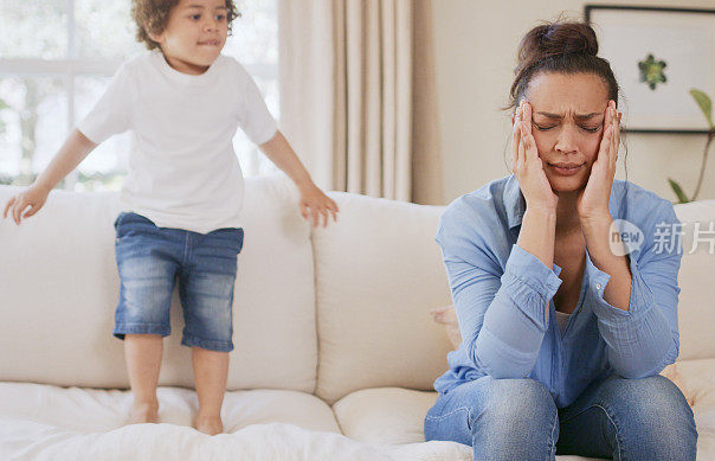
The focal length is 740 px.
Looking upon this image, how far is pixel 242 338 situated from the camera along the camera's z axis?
1.74m

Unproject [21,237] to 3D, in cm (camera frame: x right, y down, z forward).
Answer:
(-77, 2, 174)

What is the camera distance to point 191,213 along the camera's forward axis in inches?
65.0

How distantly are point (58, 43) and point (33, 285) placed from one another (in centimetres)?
151

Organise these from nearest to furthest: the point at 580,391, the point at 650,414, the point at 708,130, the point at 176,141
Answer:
the point at 650,414, the point at 580,391, the point at 176,141, the point at 708,130

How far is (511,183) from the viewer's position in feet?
4.30

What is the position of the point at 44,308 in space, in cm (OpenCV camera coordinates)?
(-70, 18, 169)

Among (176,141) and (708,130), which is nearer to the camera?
(176,141)

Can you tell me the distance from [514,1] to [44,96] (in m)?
1.88

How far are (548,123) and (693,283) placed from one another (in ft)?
2.94

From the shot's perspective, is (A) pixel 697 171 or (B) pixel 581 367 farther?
(A) pixel 697 171

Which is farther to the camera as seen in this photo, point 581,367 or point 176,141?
point 176,141

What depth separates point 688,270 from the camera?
5.98 feet

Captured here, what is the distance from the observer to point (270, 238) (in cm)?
180

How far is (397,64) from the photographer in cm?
275

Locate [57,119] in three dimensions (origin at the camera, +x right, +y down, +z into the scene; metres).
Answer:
(-1.15, -0.43, 2.90)

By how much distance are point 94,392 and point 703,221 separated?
1.58 m

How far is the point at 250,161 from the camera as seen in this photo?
2974 mm

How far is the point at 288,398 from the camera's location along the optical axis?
1658 mm

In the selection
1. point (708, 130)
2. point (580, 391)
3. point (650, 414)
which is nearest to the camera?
point (650, 414)

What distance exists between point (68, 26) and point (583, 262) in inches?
92.9

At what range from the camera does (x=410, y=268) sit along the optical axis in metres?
1.80

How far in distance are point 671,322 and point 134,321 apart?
3.45 ft
